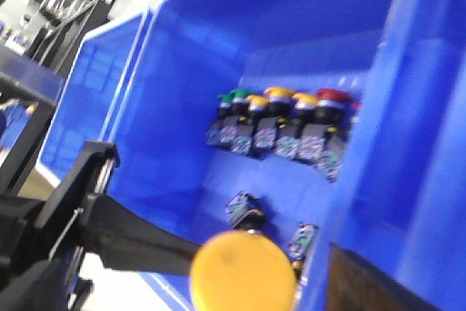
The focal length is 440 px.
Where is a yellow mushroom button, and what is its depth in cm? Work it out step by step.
Pixel: (242, 275)
Opposite edges: (191, 288), (295, 288)
Size in pixels = 295 - 191 = 104 px
Actual size ≈ 3.6 cm
Distance from the camera = focal length · actual size / size in pixels = 440 · 3.6 / 104 = 15.2 cm
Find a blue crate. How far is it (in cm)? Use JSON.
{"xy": [302, 15], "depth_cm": 48.9}
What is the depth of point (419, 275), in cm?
19.5
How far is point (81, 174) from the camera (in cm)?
21.9
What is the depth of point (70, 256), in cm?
21.4
